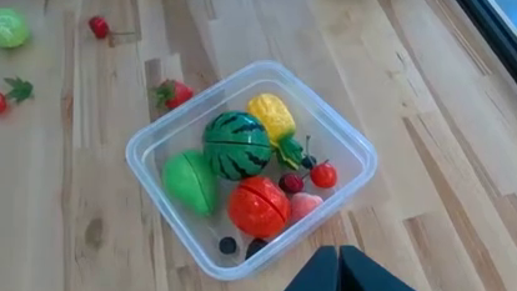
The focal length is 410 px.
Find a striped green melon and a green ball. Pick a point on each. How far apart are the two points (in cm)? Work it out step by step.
Striped green melon: at (237, 150), depth ≈ 36.3 cm
Green ball: at (4, 28), depth ≈ 48.9 cm
Offset in the image plane ≈ 34.4 cm
Depth offset = 48.9 - 36.3 = 12.6 cm
Distance = √(offset in the image plane² + depth offset²) = √(34.4² + 12.6²) = 36.6 cm
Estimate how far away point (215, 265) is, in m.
0.346
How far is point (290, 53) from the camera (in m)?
0.488
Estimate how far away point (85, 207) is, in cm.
40.4
